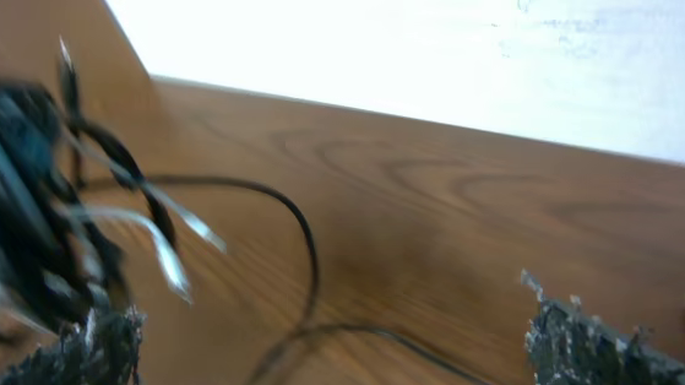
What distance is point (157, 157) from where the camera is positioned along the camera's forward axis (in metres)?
0.660

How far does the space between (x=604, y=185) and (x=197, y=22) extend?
67.1 centimetres

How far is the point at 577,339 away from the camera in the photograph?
7.8cm

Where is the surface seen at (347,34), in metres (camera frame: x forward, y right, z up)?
(0.546, 0.006, 0.215)

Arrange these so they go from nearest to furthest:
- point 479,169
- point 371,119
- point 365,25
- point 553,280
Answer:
point 553,280
point 479,169
point 365,25
point 371,119

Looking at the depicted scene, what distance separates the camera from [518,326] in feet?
1.123

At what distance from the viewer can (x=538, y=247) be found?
1.287 feet

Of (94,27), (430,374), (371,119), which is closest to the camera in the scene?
(430,374)

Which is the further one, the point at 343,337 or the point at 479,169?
the point at 479,169

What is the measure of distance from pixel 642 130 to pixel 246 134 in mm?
520

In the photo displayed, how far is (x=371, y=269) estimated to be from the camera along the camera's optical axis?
413mm

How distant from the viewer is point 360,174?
520mm

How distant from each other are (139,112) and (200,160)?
285 millimetres

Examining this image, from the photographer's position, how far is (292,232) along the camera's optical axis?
18.63 inches

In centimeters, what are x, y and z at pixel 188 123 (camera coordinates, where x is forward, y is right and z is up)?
(72.0, -28.5, 12.8)

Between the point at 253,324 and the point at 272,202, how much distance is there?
172mm

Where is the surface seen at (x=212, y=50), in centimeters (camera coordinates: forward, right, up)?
(73.7, -24.4, 26.6)

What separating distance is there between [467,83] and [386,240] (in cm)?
22.3

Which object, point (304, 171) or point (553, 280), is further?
point (304, 171)

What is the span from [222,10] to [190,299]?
0.472 m

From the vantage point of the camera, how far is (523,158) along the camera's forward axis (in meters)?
0.480

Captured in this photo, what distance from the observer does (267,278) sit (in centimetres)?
43.1

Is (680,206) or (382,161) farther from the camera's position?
(382,161)
